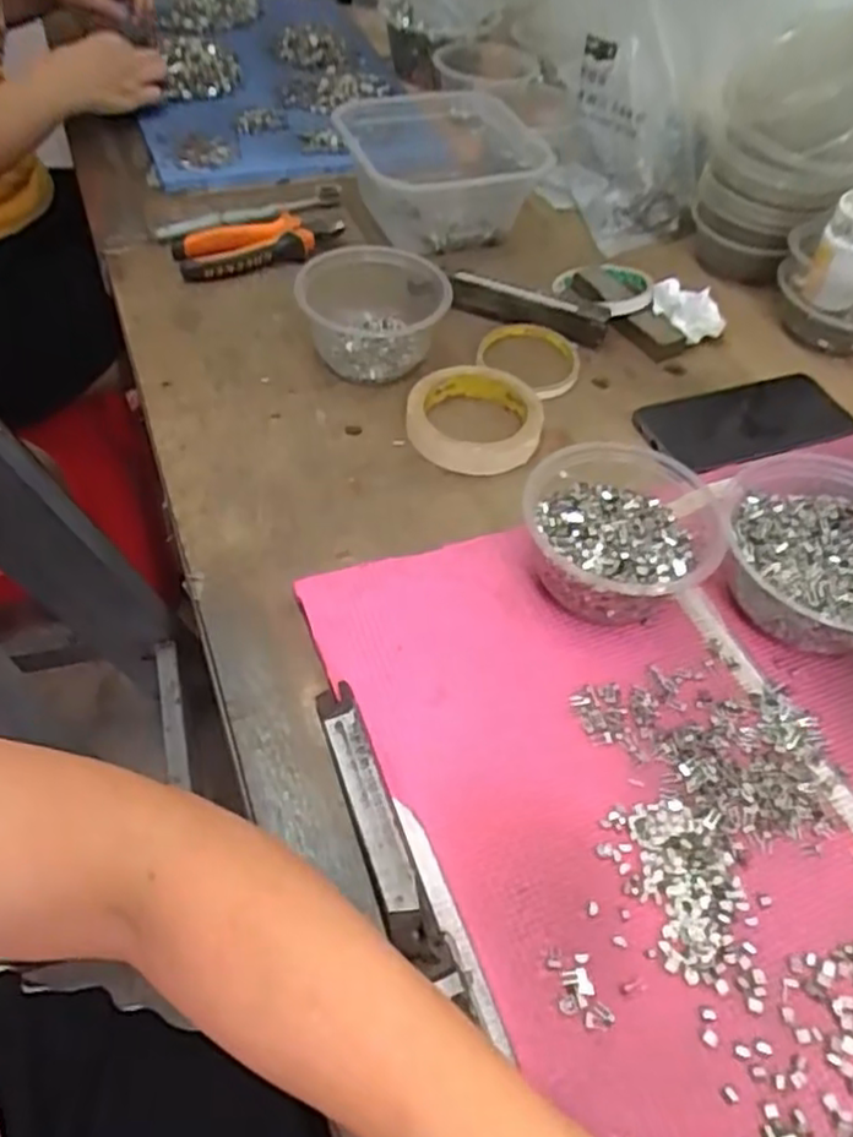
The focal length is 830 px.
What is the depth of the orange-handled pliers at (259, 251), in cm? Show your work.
Edges: (177, 260), (344, 229)
Real span across the view ≈ 15.2 cm
Span in the image = √((344 - 177)² + (260 - 229)²) = 170 px
Distance = focal length · real span / span in the image = 830 · 15.2 / 170 = 74.2 cm
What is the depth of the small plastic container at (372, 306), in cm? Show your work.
Edges: (294, 296), (452, 296)
Real span across the view ≈ 12.4 cm
Span in the image = 452 - 294 = 158 px
Distance = focal length · real span / span in the image = 830 · 12.4 / 158 = 65.1 cm
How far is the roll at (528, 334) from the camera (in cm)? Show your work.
Edges: (486, 334), (575, 384)
Real span across the view ≈ 8.4 cm
Span in the image = √((575 - 486)² + (384 - 334)²) = 102 px
Distance = focal length · real span / span in the image = 830 · 8.4 / 102 = 68.4 cm
